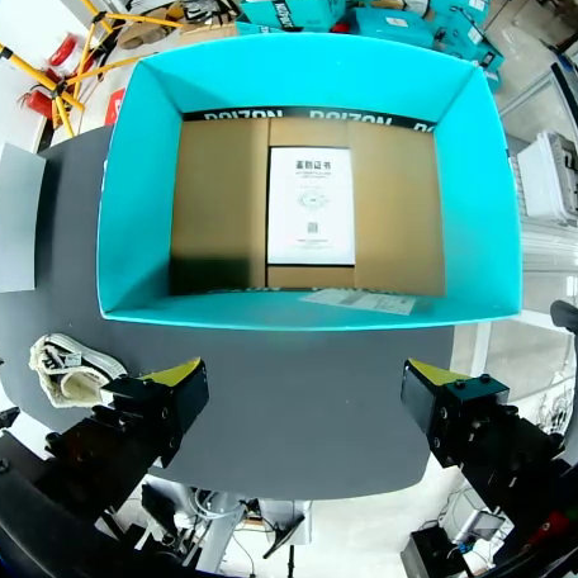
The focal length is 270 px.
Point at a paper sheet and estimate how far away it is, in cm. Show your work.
Position in the image: (309, 205)
Edges: (268, 206), (353, 206)
Size in the image = 353 − 268 = 85 px
Actual size ≈ 11.3 cm
Depth = focal length × actual size / size in the image = 270 × 11.3 / 85 = 35.9 cm
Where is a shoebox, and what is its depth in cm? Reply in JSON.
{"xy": [134, 186], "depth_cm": 24.1}
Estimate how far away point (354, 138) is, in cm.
34.4
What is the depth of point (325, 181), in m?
0.35
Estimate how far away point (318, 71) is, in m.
0.25
